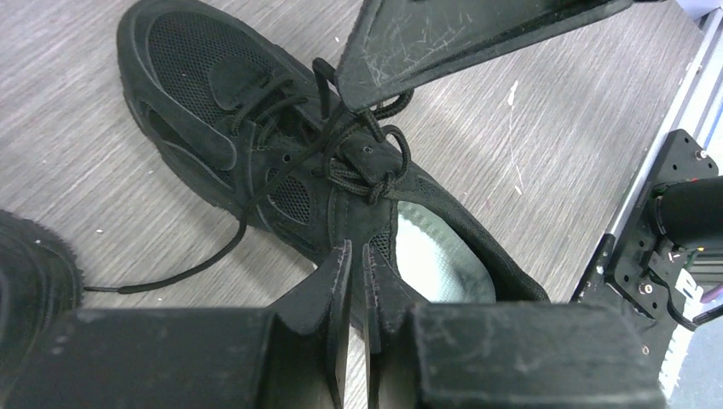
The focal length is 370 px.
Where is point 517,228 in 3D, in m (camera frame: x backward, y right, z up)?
(-0.310, 0.131, -0.020)

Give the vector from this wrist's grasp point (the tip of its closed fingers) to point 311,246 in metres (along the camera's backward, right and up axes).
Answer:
(-0.031, -0.021, -0.002)

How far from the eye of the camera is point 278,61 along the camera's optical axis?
0.198m

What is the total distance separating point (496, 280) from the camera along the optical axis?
0.208 metres

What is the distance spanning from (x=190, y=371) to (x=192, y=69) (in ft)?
0.607

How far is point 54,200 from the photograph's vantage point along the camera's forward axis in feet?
0.686

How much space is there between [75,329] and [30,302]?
0.580 feet

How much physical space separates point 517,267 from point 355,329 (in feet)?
0.379

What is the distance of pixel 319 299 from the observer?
86 mm

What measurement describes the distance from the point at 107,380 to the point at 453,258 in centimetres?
21.5

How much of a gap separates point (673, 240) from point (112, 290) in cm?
45.6

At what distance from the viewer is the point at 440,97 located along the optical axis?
12.05 inches

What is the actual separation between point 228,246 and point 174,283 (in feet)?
0.124

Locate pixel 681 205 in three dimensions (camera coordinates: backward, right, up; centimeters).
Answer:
(-32.9, 28.9, 0.0)

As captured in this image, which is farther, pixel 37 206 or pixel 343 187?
pixel 37 206

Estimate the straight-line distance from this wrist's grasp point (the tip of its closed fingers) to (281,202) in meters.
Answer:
0.050

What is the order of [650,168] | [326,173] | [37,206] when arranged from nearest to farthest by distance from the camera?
[326,173], [37,206], [650,168]

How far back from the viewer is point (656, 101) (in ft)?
1.304

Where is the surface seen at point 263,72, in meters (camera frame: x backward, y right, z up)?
(-0.190, -0.050, 0.069)

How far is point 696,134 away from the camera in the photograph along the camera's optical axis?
0.409m

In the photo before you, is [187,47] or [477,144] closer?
[187,47]

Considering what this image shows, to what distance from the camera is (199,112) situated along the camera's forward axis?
0.602 feet

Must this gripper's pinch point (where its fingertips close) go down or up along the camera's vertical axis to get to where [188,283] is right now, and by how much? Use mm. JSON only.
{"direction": "down", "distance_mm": 29}

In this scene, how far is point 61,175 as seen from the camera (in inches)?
8.35

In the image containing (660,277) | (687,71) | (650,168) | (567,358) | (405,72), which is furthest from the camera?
(687,71)

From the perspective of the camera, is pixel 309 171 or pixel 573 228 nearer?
pixel 309 171

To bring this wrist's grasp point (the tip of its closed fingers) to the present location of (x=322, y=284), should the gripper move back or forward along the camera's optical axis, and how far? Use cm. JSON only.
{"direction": "back", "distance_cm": 5.2}
